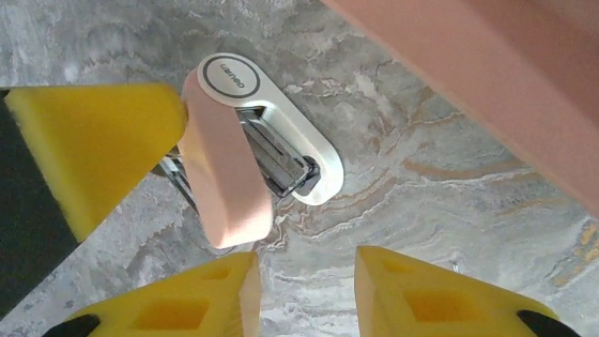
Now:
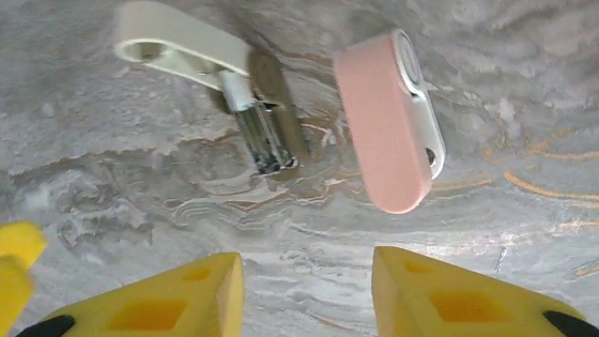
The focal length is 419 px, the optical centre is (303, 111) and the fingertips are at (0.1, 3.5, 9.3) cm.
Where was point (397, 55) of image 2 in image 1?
[200, 79]
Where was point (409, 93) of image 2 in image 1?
[246, 110]
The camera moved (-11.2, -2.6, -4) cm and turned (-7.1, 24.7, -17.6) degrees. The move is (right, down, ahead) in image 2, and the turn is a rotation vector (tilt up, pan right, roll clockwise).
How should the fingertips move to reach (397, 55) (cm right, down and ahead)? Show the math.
In image 1: (200, 79)
Lens distortion: small
Corrected for the turn = (200, 79) rotated by (7.1, -24.7, 17.6) degrees = (-3, -58)
Disparity in x = -3 - 397 = -400 px
Pixels from centre = -3 - 303 = -306 px
Depth = (focal length × move right - pixels from centre × move ahead) / disparity = (419 × (-11.2) - (-306) × (-4)) / (-400) = (-4692.8 - 1224) / (-400) = -5916.8 / (-400) = 14.8 cm
Right of the camera = (x - centre x) × depth / focal length = (397 - 303) × 14.8 / 419 = 3.3 cm
Down from the camera = (y - centre y) × depth / focal length = (55 - 111) × 14.8 / 419 = -2.0 cm
From the fingertips = (right, down, depth) - fingertips = (3.3, -2.0, 14.8) - (0.1, 3.5, 9.3) = (3.2, -5.5, 5.5) cm
Between the fingers? no
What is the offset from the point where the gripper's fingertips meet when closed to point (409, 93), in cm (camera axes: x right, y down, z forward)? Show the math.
In image 1: (246, 110)
Lens distortion: small
Corrected for the turn = (246, 110) rotated by (7.1, -24.7, 17.6) degrees = (50, 1)
Disparity in x = 50 - 409 = -359 px
Pixels from centre = 50 - 303 = -253 px
Depth = (focal length × move right - pixels from centre × move ahead) / disparity = (419 × (-11.2) - (-253) × (-4)) / (-359) = (-4692.8 - 1012) / (-359) = -5704.8 / (-359) = 15.9 cm
Right of the camera = (x - centre x) × depth / focal length = (409 - 303) × 15.9 / 419 = 4.0 cm
Down from the camera = (y - centre y) × depth / focal length = (93 - 111) × 15.9 / 419 = -0.7 cm
From the fingertips = (right, down, depth) - fingertips = (4.0, -0.7, 15.9) - (0.1, 3.5, 9.3) = (3.9, -4.2, 6.6) cm
Between the fingers? no
